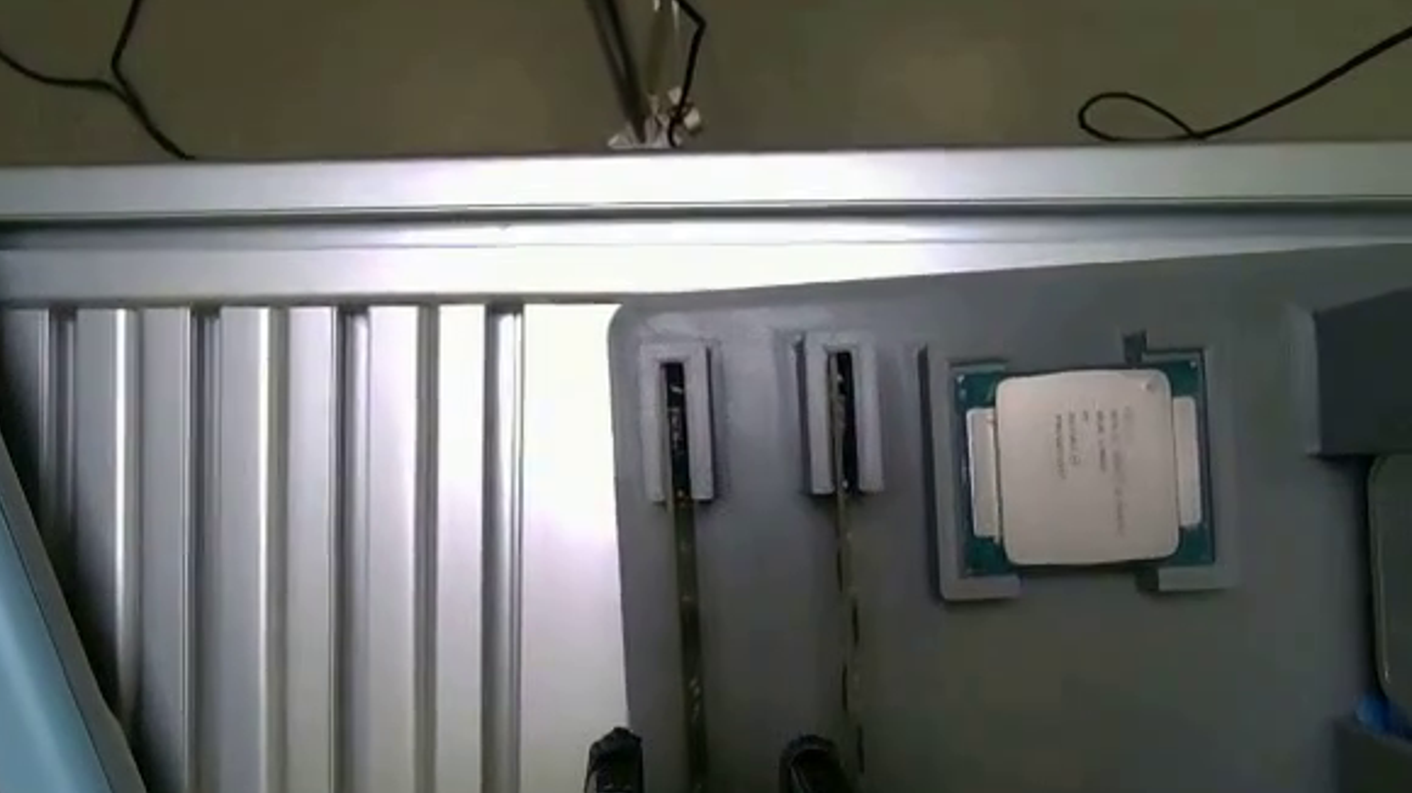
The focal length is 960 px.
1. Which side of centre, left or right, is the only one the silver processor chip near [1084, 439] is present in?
right
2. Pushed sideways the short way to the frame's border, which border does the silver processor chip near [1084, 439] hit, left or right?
right
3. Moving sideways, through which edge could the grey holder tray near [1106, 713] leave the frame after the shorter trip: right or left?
right
